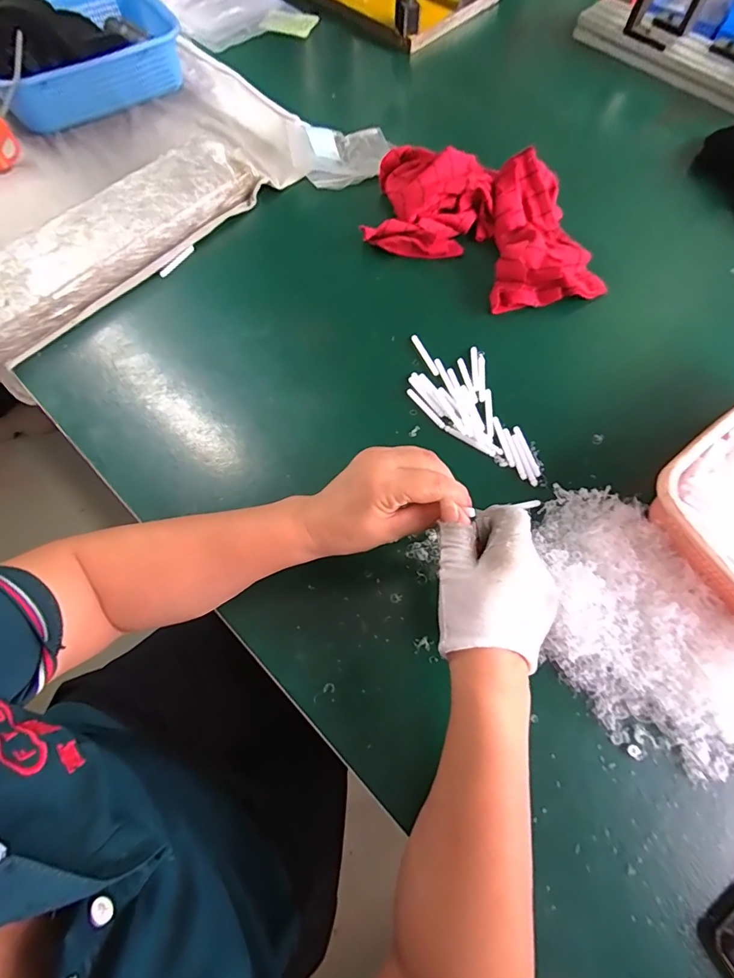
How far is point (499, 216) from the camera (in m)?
0.529
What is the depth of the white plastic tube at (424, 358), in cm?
50.8
